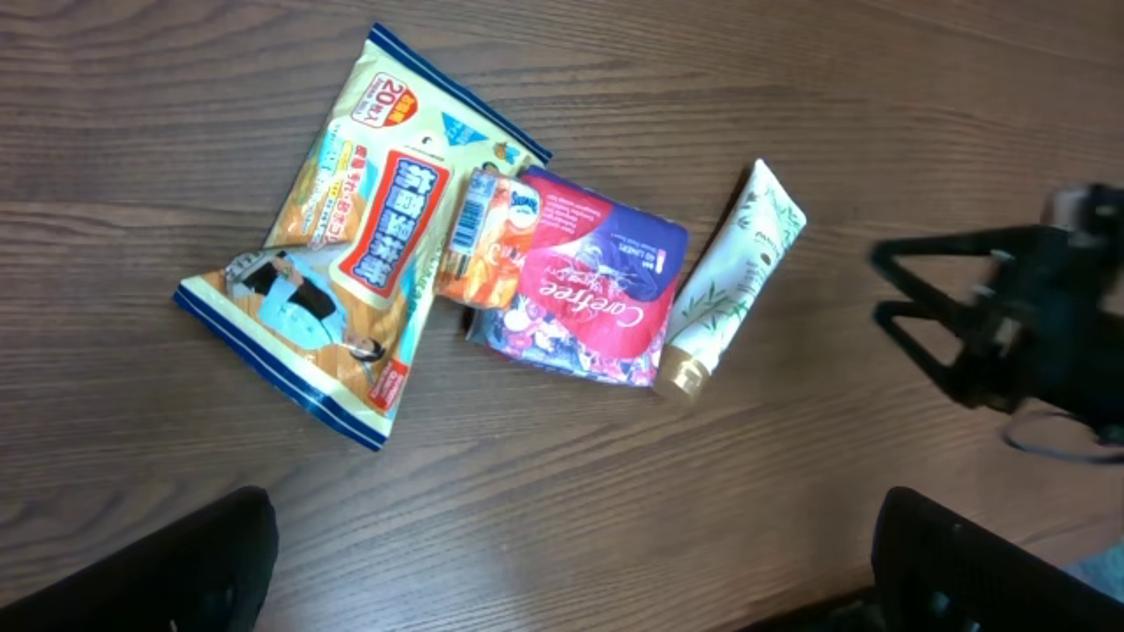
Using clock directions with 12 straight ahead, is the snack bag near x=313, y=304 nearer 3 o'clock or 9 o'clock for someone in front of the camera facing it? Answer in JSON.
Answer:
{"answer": "3 o'clock"}
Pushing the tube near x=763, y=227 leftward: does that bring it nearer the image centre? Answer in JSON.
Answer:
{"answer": "yes"}
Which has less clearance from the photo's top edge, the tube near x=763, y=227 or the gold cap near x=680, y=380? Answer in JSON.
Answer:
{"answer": "the tube"}
